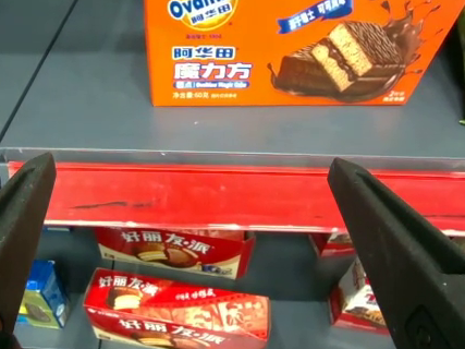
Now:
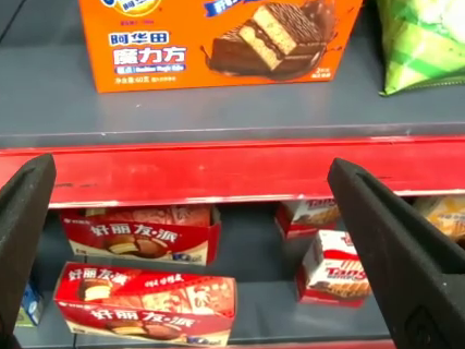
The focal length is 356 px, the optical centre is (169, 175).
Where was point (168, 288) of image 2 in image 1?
[199, 303]
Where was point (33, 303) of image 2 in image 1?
[60, 306]
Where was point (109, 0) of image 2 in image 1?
[177, 12]
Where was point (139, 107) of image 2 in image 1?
[197, 124]
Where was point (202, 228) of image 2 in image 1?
[235, 242]
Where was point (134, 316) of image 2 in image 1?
[163, 329]
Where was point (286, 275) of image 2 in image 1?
[319, 295]
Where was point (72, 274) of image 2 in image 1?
[102, 281]
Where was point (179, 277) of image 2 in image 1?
[211, 292]
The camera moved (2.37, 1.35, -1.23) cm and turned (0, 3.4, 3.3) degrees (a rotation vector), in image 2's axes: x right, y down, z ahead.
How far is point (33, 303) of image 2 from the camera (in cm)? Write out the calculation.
Match in image 1: (60, 306)
Lens distortion: small
With the camera's turn undone = (60, 306) rotated by (0, -3.4, -3.3) degrees = (44, 315)
Disparity in y = 315 − 303 = 12 px
Pixels from centre = 315 − 175 = 140 px
Depth = (focal length × move down − pixels from centre × move ahead) ÷ disparity = (356 × 1.35 − 140 × (-1.23)) ÷ 12 = (480.6 − (-172.2)) ÷ 12 = 652.8 ÷ 12 = 54.4 cm
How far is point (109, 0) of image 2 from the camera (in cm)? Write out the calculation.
Match in image 1: (177, 12)
Lens distortion: small
With the camera's turn undone = (177, 12) rotated by (0, -3.4, -3.3) degrees = (146, 12)
Disparity in x = 146 − 109 = 37 px
Pixels from centre = 146 − 169 = -23 px
Depth = (focal length × move right − pixels from centre × move ahead) ÷ disparity = (356 × 2.37 − (-23) × (-1.23)) ÷ 37 = (843.72 − 28.29) ÷ 37 = 815.43 ÷ 37 = 22.0 cm
